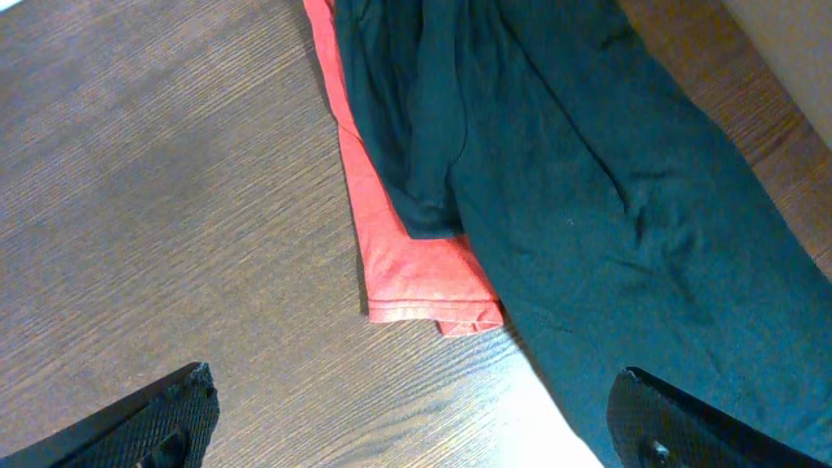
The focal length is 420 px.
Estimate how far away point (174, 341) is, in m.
0.297
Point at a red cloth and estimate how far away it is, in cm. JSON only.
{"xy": [425, 281], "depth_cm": 29.9}
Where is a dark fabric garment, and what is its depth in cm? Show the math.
Position in the image: (541, 142)
Edge pixels: (501, 299), (713, 124)
Span in pixels = √((713 − 501)² + (299 − 124)²) = 275 px
True span ≈ 19.8 cm
Distance = focal length × true span ÷ span in pixels = 420 × 19.8 ÷ 275 = 30.2 cm
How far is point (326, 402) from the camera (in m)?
0.299
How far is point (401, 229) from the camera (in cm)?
30.4
